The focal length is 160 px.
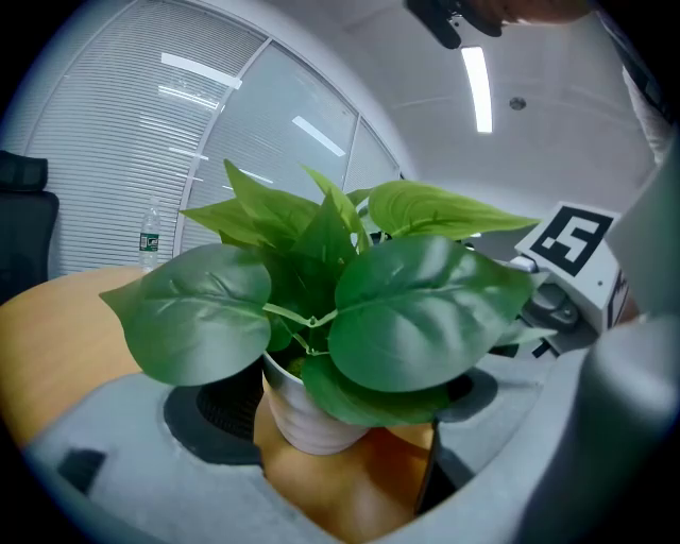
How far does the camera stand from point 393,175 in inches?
80.80

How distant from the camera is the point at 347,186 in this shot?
1.40 m

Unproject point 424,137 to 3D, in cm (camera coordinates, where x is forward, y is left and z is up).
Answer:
(219.9, -147.4, 237.2)

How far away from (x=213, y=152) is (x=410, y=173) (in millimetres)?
2905

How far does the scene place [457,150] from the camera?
2.13 m

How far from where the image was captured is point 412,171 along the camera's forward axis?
2562 mm

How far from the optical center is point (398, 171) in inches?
83.98

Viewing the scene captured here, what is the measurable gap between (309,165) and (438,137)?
2.67 m

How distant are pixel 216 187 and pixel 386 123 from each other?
7.474 ft

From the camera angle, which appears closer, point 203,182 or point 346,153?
point 203,182

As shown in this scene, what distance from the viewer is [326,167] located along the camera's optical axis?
1172 mm

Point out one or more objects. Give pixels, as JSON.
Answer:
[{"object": "ceiling strip light", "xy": [477, 86]}]

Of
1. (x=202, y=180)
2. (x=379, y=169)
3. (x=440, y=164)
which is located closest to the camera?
(x=202, y=180)

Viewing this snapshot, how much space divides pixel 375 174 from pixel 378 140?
47.6 cm

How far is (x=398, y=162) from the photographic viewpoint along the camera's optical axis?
208.8 centimetres

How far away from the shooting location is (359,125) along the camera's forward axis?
1348mm

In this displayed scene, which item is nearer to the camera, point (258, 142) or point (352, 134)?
point (258, 142)

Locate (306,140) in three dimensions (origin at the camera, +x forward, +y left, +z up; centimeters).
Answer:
(97.4, 25.9, 94.6)
